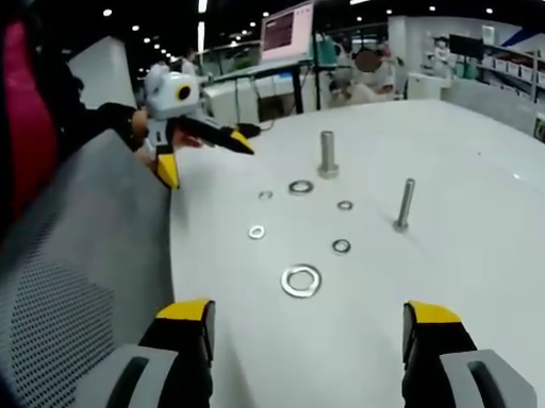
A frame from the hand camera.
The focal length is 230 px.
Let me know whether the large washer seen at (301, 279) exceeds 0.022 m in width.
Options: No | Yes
Yes
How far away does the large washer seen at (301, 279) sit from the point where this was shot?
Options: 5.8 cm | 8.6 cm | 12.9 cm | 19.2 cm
19.2 cm
